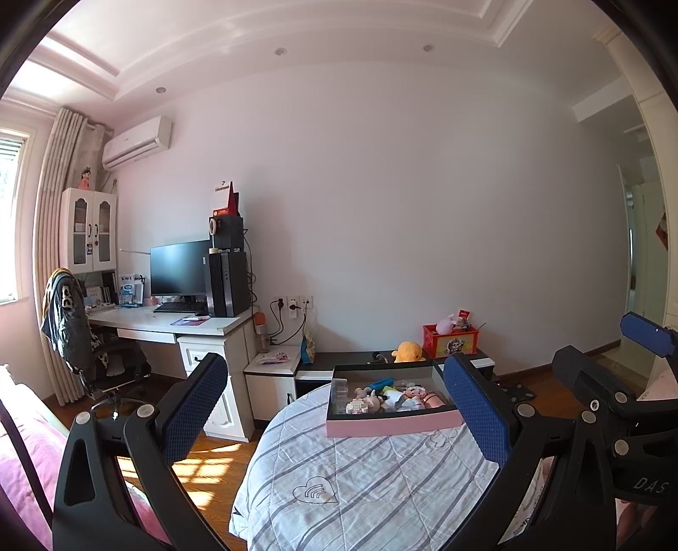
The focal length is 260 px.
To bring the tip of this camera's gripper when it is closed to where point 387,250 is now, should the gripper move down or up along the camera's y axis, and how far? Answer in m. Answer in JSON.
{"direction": "up", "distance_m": 0.220}

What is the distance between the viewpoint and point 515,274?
163.0 cm

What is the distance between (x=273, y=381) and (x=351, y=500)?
1.154 m

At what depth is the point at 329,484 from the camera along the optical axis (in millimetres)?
322

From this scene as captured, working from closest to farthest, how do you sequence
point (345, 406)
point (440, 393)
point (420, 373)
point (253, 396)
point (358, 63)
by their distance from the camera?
point (345, 406), point (440, 393), point (420, 373), point (253, 396), point (358, 63)

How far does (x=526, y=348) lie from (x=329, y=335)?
5.381ft

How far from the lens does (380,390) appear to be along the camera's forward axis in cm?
62.4

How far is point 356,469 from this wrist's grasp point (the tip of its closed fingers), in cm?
37.1

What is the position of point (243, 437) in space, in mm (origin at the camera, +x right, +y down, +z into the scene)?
(-525, 923, 1261)

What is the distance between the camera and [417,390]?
56.6 centimetres

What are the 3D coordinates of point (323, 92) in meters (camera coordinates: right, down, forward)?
(-0.072, -1.407, 1.598)

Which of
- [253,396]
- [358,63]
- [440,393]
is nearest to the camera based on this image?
[440,393]

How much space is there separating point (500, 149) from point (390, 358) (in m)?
1.796

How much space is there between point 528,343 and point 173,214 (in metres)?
3.051

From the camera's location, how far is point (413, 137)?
1.601 m

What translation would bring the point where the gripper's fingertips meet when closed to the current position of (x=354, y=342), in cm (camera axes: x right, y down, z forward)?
(14.3, 39.0, 158.6)

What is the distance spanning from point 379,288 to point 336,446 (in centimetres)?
131.8

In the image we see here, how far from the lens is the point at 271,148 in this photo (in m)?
1.652

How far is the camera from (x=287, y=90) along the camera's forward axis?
1.606 meters

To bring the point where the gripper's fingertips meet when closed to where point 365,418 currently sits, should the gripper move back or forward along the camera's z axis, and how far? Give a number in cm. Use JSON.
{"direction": "forward", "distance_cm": 32.1}

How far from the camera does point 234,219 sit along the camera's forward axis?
1467 millimetres

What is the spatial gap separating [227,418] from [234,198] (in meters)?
1.315

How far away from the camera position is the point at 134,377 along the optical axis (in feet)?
4.285

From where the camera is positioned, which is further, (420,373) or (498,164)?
(498,164)

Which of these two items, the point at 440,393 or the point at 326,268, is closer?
the point at 440,393

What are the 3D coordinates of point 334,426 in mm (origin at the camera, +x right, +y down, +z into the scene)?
(3, 288, 456)

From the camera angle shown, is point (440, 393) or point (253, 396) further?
point (253, 396)
